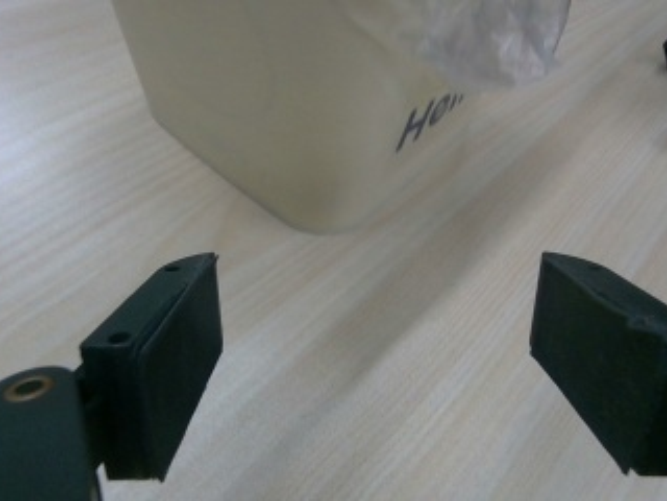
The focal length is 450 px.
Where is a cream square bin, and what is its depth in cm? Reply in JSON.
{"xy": [290, 90], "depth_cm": 14.5}
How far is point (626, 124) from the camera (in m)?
0.28
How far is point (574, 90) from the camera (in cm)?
29.5
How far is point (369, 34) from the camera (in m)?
0.12
